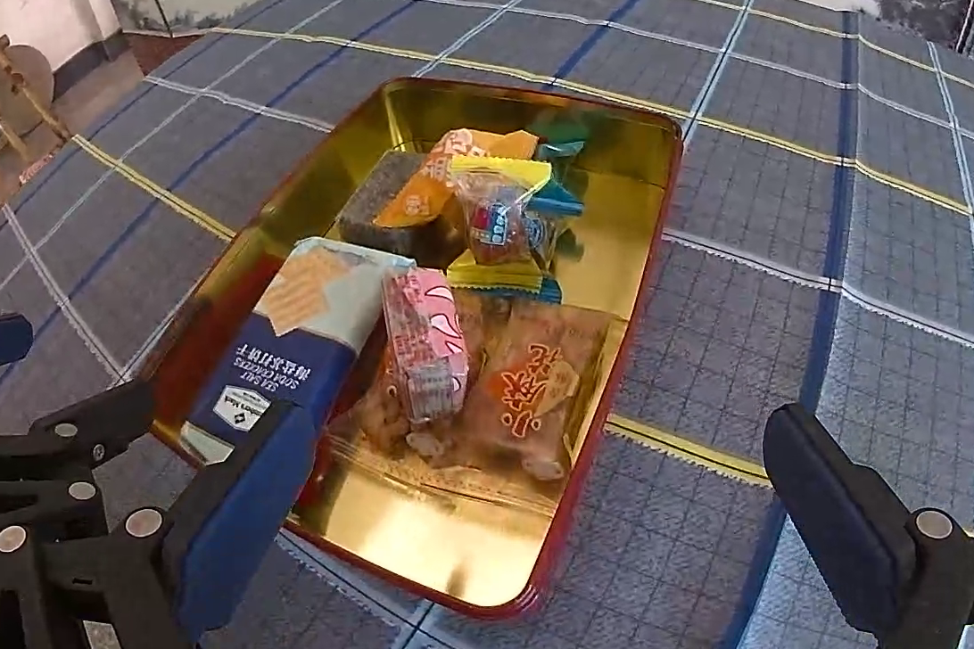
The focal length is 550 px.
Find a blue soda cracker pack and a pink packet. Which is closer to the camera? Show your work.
Blue soda cracker pack: at (294, 349), depth ≈ 20.8 cm
Pink packet: at (428, 349), depth ≈ 17.8 cm
Compare the depths: 17.8 < 20.8
Closer to the camera: pink packet
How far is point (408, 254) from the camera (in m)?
0.264
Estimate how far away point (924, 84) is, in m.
0.386
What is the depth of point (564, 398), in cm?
19.3
